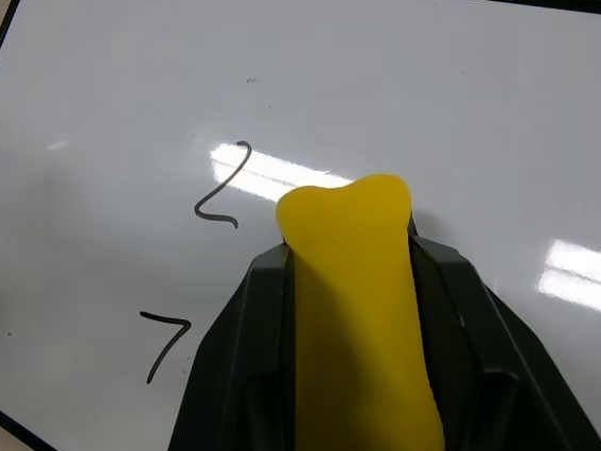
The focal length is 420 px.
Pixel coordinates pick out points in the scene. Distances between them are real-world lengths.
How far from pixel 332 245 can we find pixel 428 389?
3.5cm

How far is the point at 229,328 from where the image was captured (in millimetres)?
70

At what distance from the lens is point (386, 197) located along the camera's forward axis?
99 mm

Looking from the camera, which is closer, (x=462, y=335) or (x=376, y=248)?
(x=462, y=335)

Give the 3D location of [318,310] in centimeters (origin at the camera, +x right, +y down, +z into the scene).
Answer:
(0.4, 1.8, 8.9)

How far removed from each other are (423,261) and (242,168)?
101 mm

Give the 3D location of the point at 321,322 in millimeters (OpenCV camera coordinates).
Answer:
(5, 20, 88)

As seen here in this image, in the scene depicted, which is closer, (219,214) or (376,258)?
(376,258)

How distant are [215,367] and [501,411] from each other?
1.73 inches

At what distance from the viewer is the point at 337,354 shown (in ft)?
0.278

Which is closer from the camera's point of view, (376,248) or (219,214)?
(376,248)

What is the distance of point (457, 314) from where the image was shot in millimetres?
69

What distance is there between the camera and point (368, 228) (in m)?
0.096

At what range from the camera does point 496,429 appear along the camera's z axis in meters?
0.063

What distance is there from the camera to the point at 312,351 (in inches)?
3.38

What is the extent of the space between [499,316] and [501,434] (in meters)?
0.018

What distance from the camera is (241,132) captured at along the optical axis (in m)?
0.173

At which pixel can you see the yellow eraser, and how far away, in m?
[359, 313], 0.087 m
